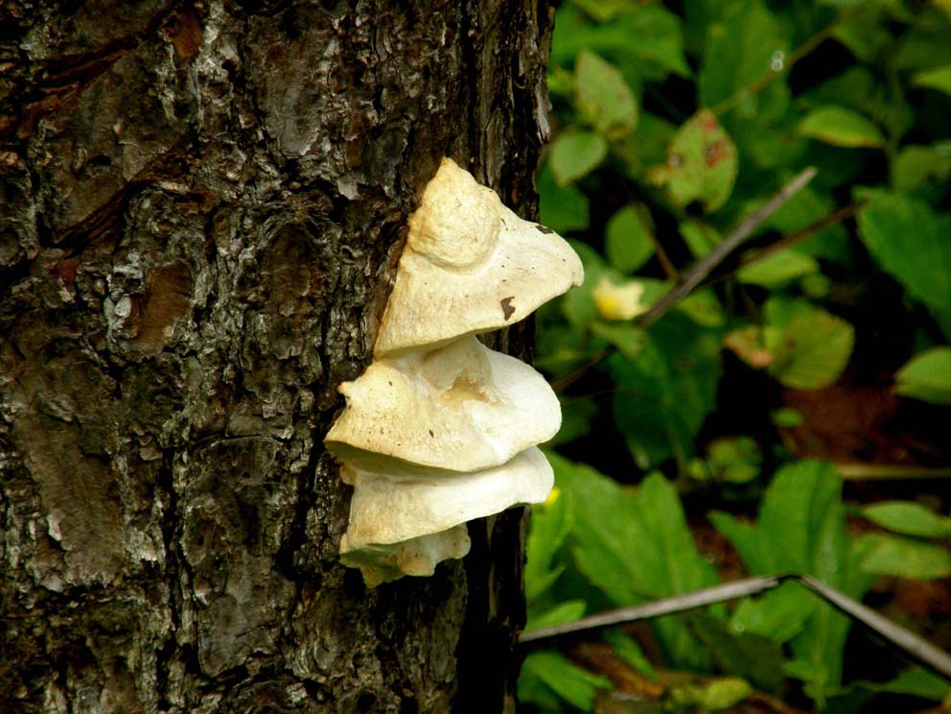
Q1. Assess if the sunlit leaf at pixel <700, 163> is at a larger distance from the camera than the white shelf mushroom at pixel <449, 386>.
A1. Yes.

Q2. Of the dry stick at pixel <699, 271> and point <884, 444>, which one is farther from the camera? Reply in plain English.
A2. Of point <884, 444> and the dry stick at pixel <699, 271>, the camera is farther from point <884, 444>.

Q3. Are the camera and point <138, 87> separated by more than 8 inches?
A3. Yes.

